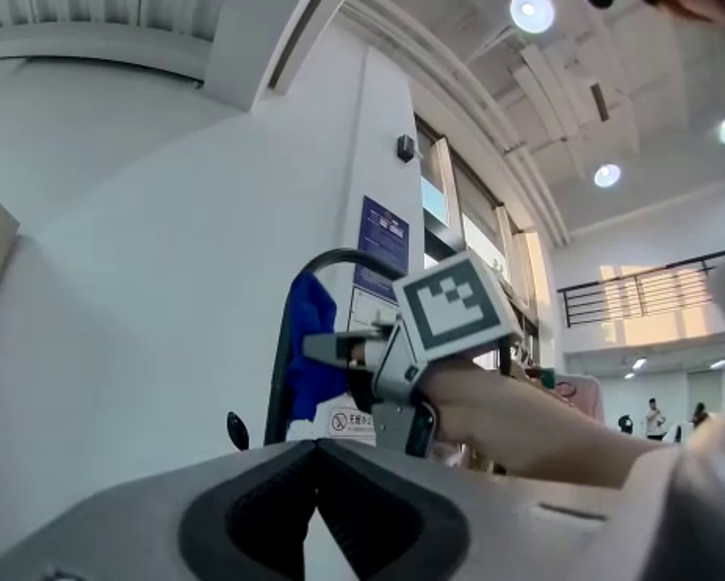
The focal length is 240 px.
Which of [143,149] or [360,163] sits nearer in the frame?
[143,149]

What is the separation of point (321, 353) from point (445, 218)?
9.128 ft

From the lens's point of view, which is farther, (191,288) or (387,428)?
(191,288)

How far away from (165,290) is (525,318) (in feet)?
14.282

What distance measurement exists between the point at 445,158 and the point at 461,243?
1.612 metres

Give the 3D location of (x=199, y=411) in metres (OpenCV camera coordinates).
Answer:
(-0.434, 0.319, 0.485)

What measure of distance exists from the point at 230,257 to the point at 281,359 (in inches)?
21.92

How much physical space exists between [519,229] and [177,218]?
6030mm

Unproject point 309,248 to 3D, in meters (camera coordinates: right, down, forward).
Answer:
(-0.191, -0.158, 0.854)

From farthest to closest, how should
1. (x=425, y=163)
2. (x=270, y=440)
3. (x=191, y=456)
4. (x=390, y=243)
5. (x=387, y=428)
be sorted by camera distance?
(x=425, y=163)
(x=390, y=243)
(x=191, y=456)
(x=270, y=440)
(x=387, y=428)

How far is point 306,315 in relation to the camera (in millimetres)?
244

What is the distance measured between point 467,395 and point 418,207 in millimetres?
1353

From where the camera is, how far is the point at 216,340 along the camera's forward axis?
571 millimetres

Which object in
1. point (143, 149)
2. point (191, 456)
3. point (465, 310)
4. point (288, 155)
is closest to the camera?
point (465, 310)

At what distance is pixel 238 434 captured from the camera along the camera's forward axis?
7.17 inches

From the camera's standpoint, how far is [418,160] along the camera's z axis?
1577mm

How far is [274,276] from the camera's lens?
2.426 feet

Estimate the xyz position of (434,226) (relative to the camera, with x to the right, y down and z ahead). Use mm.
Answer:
(590, -528, 1947)

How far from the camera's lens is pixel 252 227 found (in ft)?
2.406

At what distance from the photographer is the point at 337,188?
1028 mm

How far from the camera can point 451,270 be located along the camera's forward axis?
0.537 feet

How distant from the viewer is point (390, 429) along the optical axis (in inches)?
6.77
